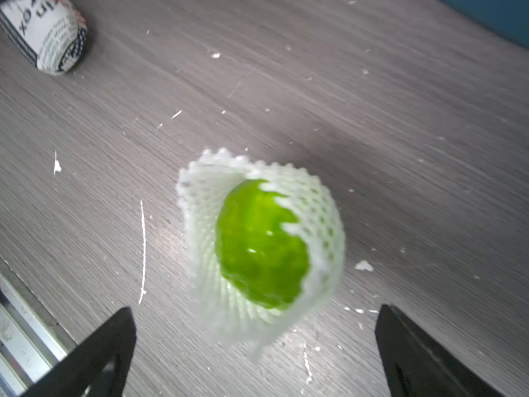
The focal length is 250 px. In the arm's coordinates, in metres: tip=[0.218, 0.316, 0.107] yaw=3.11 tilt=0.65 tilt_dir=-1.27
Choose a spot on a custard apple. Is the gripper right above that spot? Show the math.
Custard apple: at (261, 244)
Going straight down, the gripper lands at: (294, 268)
Gap right in the image ≈ -0.005 m
Gap up in the image ≈ 0.024 m
Image right, in the arm's axes = (cos(yaw), sin(yaw)) = (cos(3.11), sin(3.11)) = (-1.000, 0.032)
Image up, in the arm's axes = (-sin(yaw), cos(yaw)) = (-0.032, -1.000)
Move = gap right × image right + gap up × image up = -0.005 × (-1.000, 0.032) + 0.024 × (-0.032, -1.000) = (0.004, -0.024) m
New position = tip + move = (0.218, 0.316) + (0.004, -0.024) = (0.222, 0.292) m
Distance to move = √(0.004² + (-0.024)²) = 0.024 m
Lined up (within 0.02 m)? 0.024 ≥ 0.02, so no
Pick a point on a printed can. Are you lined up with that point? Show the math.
Printed can: at (43, 36)
Going straight down, the gripper lands at: (294, 268)
Gap right in the image ≈ -0.195 m
Gap up in the image ≈ 0.168 m
Image right, in the arm's axes = (cos(yaw), sin(yaw)) = (cos(3.11), sin(3.11)) = (-1.000, 0.032)
Image up, in the arm's axes = (-sin(yaw), cos(yaw)) = (-0.032, -1.000)
Move = gap right × image right + gap up × image up = -0.195 × (-1.000, 0.032) + 0.168 × (-0.032, -1.000) = (0.190, -0.174) m
New position = tip + move = (0.218, 0.316) + (0.190, -0.174) = (0.408, 0.142) m
Distance to move = √(0.190² + (-0.174)²) = 0.258 m
Lined up (within 0.02 m)? 0.258 ≥ 0.02, so no
